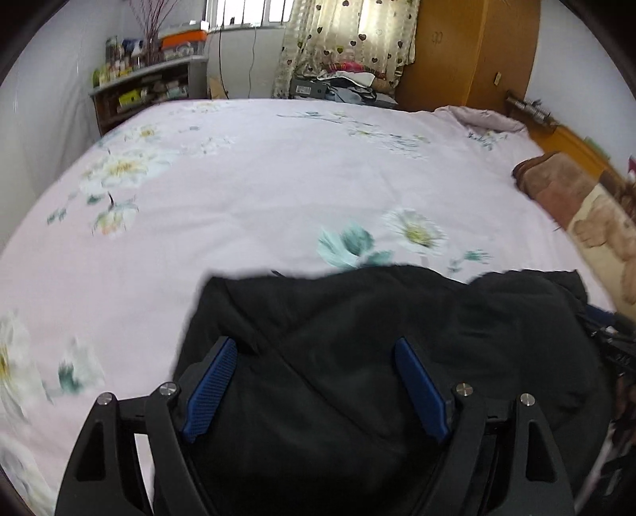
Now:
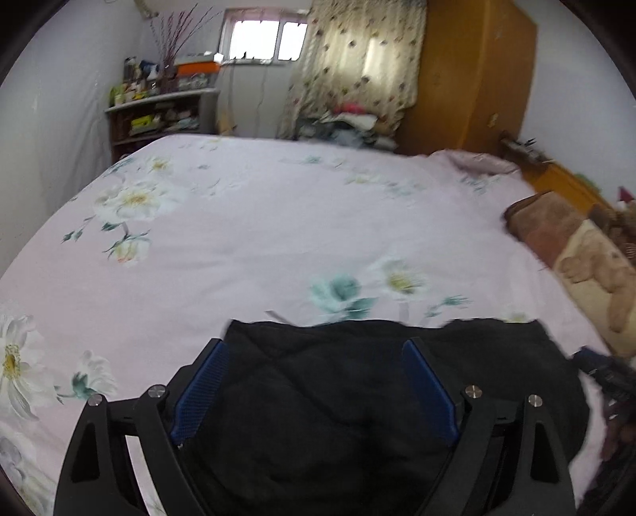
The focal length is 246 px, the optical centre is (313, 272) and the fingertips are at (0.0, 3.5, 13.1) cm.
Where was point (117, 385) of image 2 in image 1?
[103, 372]
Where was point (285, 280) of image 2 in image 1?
[288, 234]
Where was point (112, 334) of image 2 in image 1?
[96, 315]
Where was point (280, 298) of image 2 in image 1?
[284, 254]
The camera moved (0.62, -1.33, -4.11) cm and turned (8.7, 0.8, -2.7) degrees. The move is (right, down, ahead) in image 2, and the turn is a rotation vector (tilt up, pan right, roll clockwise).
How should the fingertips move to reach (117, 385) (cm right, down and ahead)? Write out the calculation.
Same point in image 1: (103, 372)
Lens distortion: too large to triangulate
Depth: about 16.9 cm
Right of the camera: about -20.0 cm
Down from the camera: about 11.4 cm
From the fingertips = (right, down, depth) - fingertips = (-20.0, 11.4, 16.9) - (0.0, 3.5, 13.1) = (-20.0, 7.9, 3.8) cm
Between the fingers? no
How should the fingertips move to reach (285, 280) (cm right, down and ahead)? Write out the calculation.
Same point in image 1: (288, 234)
Lens distortion: small
Without the rotation = (288, 234) rotated by (-8.7, -0.8, 2.7) degrees = (286, 270)
Shift in y = 270 - 280 = -10 px
Pixels from centre = 270 - 272 = -2 px
Depth = (focal length * move down - pixels from centre * move ahead) / shift = (246 * (-1.33) - (-2) * (-4.11)) / (-10) = (-327.18 - 8.22) / (-10) = -335.4 / (-10) = 33.5 cm
Right of the camera = (x - centre x) * depth / focal length = (285 - 313) * 33.5 / 246 = -3.8 cm
Down from the camera = (y - centre y) * depth / focal length = (280 - 272) * 33.5 / 246 = 1.1 cm
From the fingertips = (right, down, depth) - fingertips = (-3.8, 1.1, 33.5) - (0.0, 3.5, 13.1) = (-3.8, -2.4, 20.4) cm
Between the fingers? no
